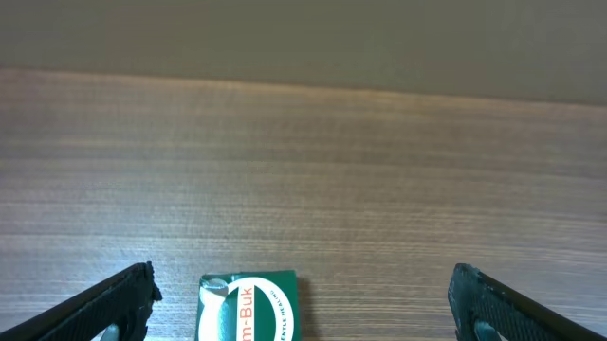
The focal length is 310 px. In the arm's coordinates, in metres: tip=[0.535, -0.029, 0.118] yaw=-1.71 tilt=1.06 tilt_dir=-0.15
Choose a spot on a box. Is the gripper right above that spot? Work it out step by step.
Box: at (248, 299)
Where the gripper would land: (299, 328)
Gap right in the image ≈ -0.032 m
Gap up in the image ≈ 0.016 m
Image right, in the arm's axes = (cos(yaw), sin(yaw)) = (cos(-1.71), sin(-1.71)) = (-0.139, -0.990)
Image up, in the arm's axes = (-sin(yaw), cos(yaw)) = (0.990, -0.139)
Move = gap right × image right + gap up × image up = -0.032 × (-0.139, -0.990) + 0.016 × (0.990, -0.139) = (0.020, 0.029) m
Goal = tip + move = (0.535, -0.029) + (0.020, 0.029) = (0.555, 0.000) m
Length of the move = √(0.020² + 0.029²) = 0.035 m
Lined up (within 0.02 m)? 0.035 ≥ 0.02, so no
